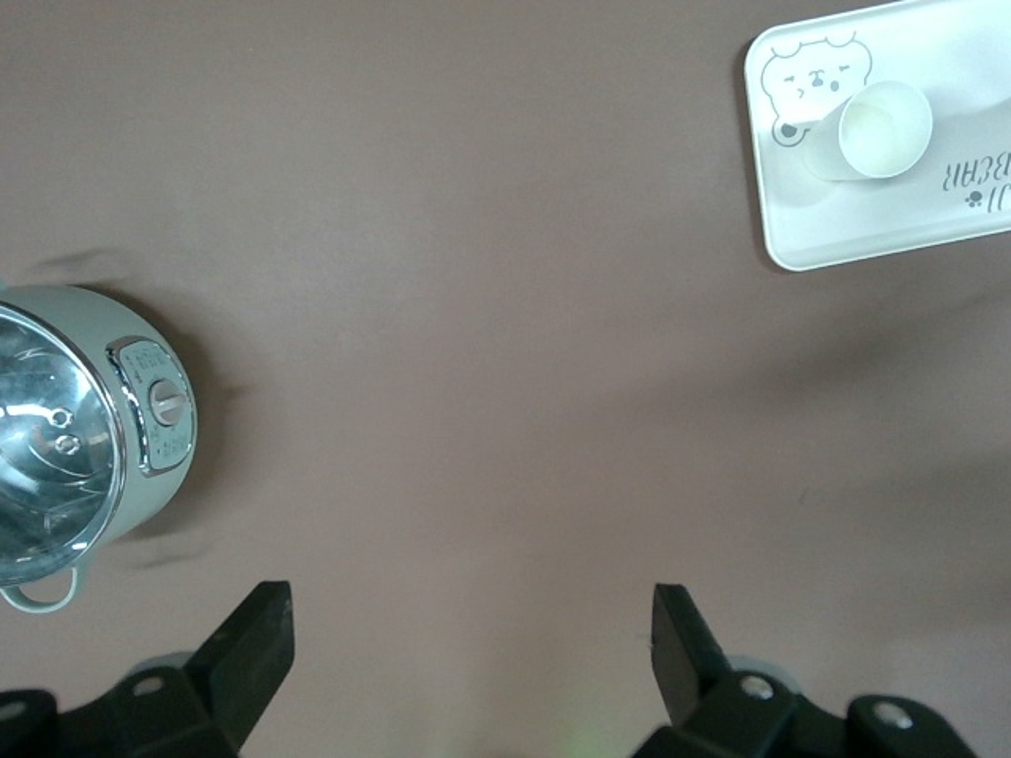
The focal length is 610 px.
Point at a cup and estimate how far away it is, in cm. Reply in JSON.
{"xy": [875, 135], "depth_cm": 54.1}
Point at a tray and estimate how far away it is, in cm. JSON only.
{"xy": [945, 48], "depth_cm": 56.1}
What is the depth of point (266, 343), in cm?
60.6
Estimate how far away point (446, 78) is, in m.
0.564
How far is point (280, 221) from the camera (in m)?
0.586
